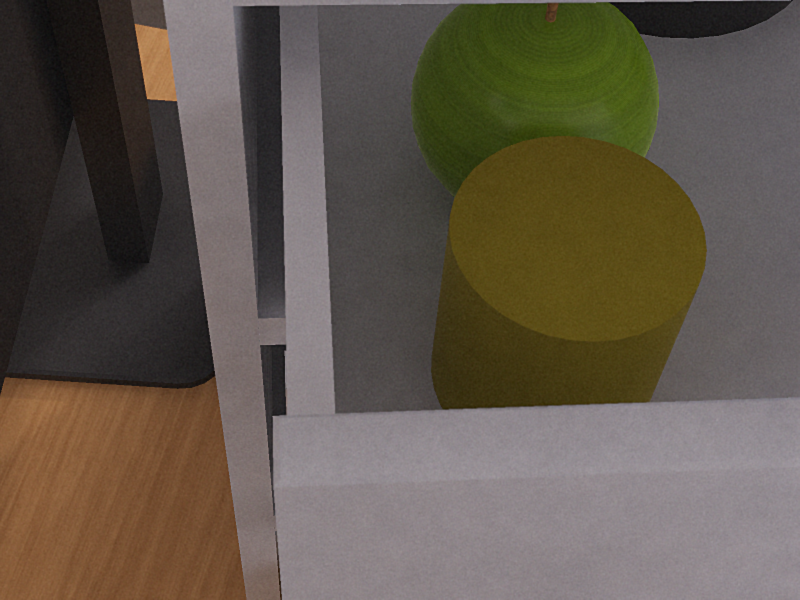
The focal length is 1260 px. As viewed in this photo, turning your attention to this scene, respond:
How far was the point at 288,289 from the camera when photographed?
0.23 metres

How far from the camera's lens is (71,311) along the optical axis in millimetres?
753

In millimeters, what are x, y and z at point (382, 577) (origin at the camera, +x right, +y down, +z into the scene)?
(-3, 48, 217)

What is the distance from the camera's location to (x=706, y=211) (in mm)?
349

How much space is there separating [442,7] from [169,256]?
424 millimetres

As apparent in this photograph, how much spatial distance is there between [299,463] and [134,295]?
0.59 metres

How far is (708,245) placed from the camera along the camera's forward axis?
342 mm

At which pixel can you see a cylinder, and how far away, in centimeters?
[563,277], 26.4 centimeters

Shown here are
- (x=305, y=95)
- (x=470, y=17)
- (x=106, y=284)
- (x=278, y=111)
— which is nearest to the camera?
(x=305, y=95)

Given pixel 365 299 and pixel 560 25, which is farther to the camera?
pixel 365 299

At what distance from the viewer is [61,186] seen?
806 mm

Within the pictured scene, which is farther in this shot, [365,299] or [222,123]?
[365,299]

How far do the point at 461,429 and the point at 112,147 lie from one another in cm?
53.4

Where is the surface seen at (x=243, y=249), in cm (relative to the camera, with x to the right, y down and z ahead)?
(-3.7, -1.2, 30.0)

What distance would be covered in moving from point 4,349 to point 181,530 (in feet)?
0.53

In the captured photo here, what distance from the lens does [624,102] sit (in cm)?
30.4

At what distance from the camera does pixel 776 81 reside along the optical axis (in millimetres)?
379

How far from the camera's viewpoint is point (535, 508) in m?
0.20
